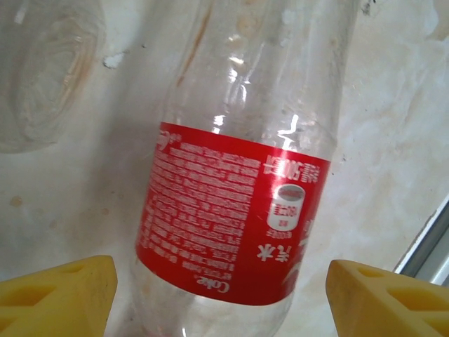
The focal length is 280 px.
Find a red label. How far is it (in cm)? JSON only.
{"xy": [231, 203], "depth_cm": 7.4}
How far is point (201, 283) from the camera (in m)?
0.077
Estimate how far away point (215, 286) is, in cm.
7.6
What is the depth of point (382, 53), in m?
0.141
